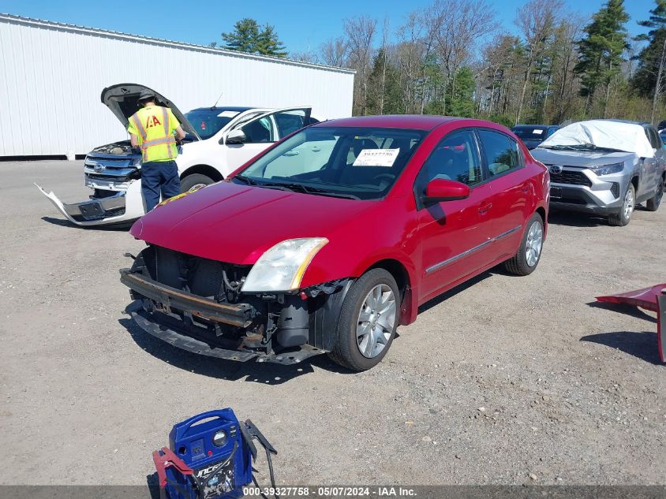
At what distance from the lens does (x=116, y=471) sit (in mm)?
2899

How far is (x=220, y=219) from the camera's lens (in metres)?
3.96

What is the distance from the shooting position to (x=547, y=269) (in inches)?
271

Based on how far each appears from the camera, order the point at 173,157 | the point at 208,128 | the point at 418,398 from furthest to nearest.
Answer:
the point at 208,128, the point at 173,157, the point at 418,398

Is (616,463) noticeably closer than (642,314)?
Yes

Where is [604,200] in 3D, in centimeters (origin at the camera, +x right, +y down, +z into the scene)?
(442, -80, 919)

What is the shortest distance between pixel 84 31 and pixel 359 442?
19404 mm

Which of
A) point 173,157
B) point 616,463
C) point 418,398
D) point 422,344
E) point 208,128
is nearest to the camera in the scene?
point 616,463

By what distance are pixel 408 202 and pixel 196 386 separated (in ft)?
6.55

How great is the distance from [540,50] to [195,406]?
185 feet

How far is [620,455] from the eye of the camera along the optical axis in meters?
3.15

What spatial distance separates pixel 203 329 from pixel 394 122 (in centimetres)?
253

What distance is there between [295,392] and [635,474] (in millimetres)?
2018

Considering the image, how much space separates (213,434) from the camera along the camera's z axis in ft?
8.90

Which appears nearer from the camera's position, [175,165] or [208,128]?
[175,165]

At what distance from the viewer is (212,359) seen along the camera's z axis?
4.18 metres

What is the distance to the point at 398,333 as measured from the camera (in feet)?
15.8

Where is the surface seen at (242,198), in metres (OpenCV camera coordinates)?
(-0.70, -0.40, 4.35)

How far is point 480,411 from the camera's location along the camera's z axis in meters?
3.58

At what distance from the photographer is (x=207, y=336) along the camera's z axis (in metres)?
3.74

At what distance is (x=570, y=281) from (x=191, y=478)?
522 cm

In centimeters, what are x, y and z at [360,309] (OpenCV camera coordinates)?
(18, 40, 374)

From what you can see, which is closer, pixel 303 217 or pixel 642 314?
pixel 303 217
